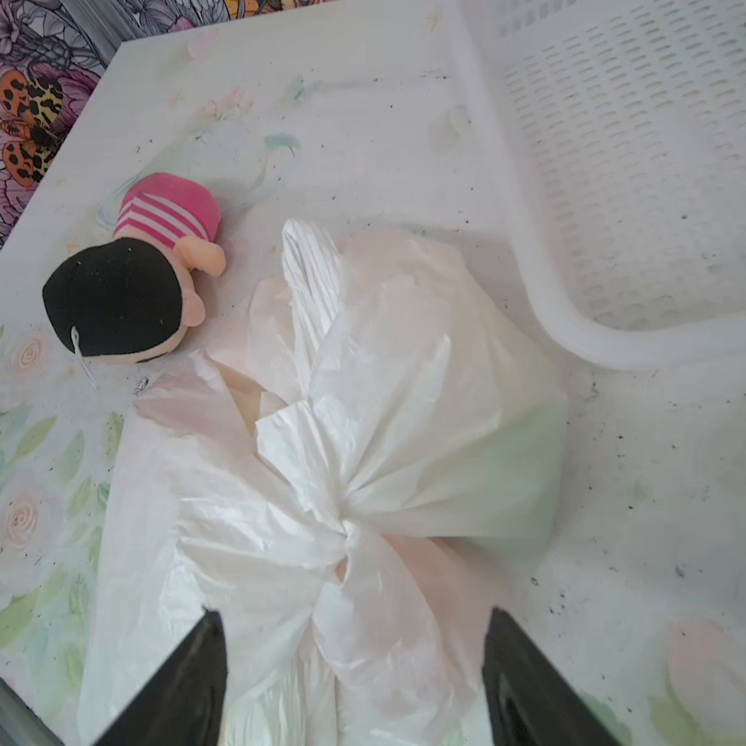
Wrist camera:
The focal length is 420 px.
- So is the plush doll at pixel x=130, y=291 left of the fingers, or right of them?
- left
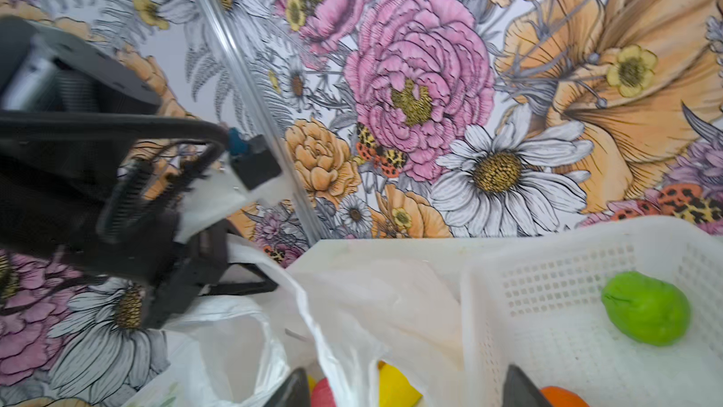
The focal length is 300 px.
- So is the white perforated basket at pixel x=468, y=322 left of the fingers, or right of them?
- right
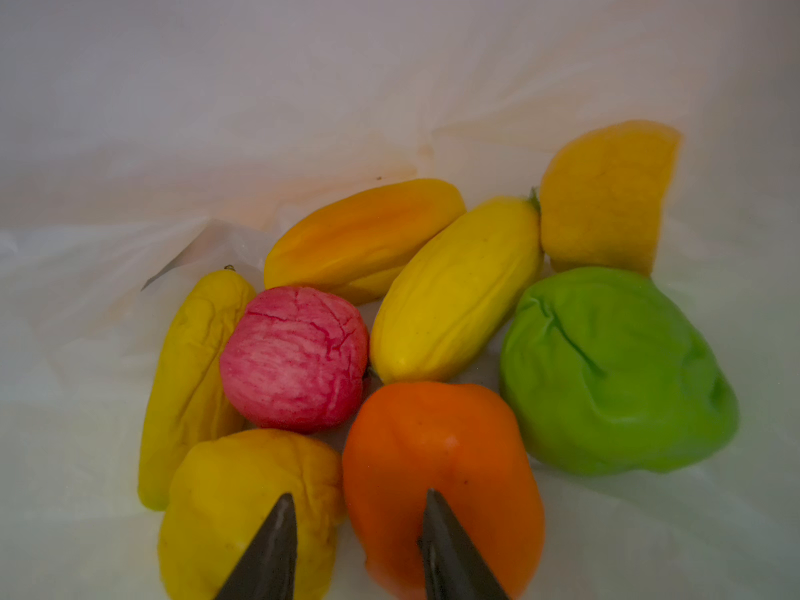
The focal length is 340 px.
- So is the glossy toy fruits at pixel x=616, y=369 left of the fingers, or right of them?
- right
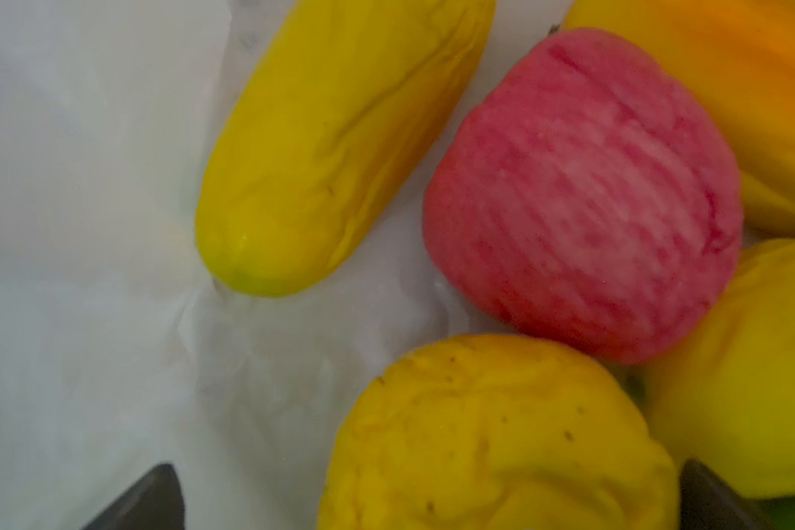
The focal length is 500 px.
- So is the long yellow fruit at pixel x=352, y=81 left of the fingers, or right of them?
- left
